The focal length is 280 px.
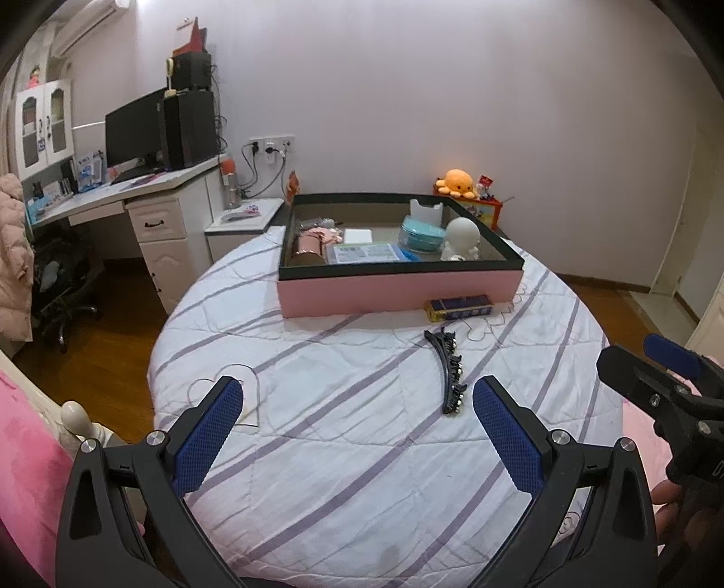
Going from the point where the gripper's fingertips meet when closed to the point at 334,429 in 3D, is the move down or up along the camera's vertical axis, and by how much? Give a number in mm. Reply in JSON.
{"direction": "down", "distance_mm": 60}

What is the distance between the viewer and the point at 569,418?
17.9cm

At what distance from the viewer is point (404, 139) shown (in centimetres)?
123.4

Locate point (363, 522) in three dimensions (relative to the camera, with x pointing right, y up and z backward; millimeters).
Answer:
(5, -138, -131)

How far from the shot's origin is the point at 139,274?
62.54 inches

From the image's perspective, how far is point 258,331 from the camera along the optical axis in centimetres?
26.2

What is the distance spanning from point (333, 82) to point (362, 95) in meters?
0.158

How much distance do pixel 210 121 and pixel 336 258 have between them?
4.255 feet

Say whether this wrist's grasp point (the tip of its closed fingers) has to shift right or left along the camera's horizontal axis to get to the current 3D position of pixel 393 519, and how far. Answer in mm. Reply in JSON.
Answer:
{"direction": "right", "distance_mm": 24}

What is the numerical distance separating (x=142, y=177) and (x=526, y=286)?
1.534 meters

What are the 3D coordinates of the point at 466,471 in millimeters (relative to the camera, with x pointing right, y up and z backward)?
(78, -122, -158)

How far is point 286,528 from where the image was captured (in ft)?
0.406

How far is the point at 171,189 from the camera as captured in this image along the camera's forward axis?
0.867m

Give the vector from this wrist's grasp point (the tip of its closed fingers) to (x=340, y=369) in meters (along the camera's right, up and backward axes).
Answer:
(-0.012, -0.026, -0.101)

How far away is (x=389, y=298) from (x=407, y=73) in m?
1.329

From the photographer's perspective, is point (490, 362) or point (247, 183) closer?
point (490, 362)

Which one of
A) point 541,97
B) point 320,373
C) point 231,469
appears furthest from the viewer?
point 541,97

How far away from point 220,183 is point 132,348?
0.962 meters

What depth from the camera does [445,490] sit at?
147 mm

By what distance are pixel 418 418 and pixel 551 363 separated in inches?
6.41

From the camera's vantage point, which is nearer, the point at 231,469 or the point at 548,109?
the point at 231,469

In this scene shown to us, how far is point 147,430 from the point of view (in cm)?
77.0

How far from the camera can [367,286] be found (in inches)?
10.80

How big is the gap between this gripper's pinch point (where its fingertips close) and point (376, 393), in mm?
95

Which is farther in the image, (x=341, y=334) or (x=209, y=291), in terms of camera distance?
(x=209, y=291)

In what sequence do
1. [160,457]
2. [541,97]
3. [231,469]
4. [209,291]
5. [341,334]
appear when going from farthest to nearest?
[541,97] > [209,291] > [341,334] > [231,469] > [160,457]

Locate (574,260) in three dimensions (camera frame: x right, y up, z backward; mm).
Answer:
(1634, 281, -1596)
